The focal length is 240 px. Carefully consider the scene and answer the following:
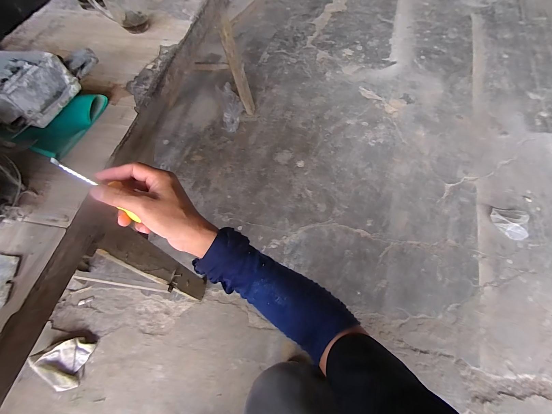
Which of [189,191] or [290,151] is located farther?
[290,151]

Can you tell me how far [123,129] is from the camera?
35.6 centimetres

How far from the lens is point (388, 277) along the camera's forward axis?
0.69 metres

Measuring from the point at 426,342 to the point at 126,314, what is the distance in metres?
0.82

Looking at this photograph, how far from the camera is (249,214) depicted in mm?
801

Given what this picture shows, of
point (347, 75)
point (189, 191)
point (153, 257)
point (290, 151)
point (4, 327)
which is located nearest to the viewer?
point (4, 327)

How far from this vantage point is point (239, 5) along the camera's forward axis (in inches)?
53.69

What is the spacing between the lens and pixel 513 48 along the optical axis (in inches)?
45.23

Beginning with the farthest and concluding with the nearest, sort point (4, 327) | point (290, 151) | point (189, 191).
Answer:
point (290, 151)
point (189, 191)
point (4, 327)

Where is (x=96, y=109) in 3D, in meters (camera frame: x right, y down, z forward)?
(-0.277, -0.150, 0.367)

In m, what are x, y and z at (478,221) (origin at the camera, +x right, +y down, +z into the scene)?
(0.651, 0.047, 0.764)

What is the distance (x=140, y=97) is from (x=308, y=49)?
108.8 cm

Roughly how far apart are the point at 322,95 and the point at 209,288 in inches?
35.83

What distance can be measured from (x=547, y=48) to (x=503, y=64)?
284 mm

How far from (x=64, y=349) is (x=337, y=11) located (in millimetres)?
1886

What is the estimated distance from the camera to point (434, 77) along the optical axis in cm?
108.1

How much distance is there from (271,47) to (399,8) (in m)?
0.80

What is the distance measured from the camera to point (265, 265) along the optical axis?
0.30 meters

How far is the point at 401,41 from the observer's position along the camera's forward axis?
119.8 centimetres

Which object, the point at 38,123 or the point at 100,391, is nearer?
the point at 38,123

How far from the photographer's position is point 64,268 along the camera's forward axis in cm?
28.7

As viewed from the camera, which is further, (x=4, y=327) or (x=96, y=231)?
(x=96, y=231)

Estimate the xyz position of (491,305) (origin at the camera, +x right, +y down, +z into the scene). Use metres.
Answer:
(0.598, 0.272, 0.659)
